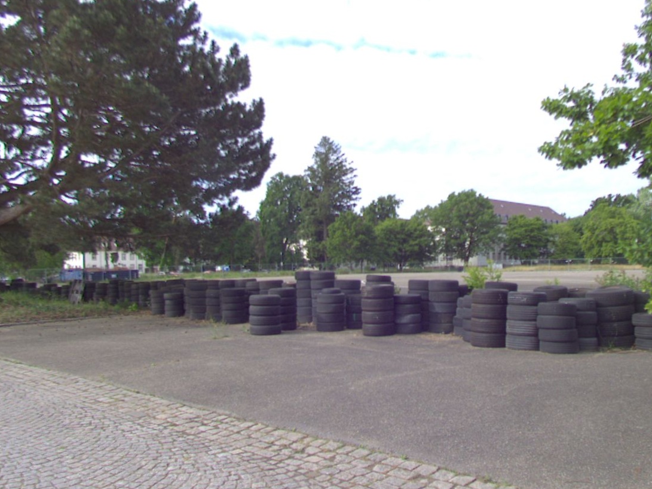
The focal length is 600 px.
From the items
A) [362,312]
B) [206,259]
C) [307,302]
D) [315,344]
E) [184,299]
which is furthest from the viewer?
[206,259]

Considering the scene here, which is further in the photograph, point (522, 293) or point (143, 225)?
point (143, 225)

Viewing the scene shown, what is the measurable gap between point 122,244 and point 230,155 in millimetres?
8122

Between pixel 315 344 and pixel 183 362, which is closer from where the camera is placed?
pixel 183 362

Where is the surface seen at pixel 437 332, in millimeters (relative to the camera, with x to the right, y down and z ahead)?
(2361, 1790, 12357)

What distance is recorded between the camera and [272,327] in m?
12.7

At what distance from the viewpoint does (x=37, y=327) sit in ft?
56.7

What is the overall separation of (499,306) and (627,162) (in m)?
5.31

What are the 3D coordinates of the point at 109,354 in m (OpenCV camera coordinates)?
(-3.81, 1.90, 10.83)

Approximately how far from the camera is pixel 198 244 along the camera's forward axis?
22514 millimetres

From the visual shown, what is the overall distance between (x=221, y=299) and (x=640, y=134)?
13717 millimetres

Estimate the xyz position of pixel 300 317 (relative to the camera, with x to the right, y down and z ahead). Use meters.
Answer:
(-0.62, 1.79, 15.09)

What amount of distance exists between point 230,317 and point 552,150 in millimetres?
11587

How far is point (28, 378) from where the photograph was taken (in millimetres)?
9141

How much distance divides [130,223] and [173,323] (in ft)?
30.4

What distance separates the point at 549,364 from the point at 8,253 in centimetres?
2675

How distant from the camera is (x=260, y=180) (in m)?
21.7

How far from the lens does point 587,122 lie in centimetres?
540

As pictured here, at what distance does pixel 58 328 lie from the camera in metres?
16.9

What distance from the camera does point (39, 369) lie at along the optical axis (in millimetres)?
9726

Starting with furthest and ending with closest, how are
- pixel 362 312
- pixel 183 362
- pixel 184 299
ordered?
pixel 184 299 > pixel 362 312 > pixel 183 362

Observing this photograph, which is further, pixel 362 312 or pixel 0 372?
pixel 362 312

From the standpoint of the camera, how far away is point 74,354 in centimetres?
1097
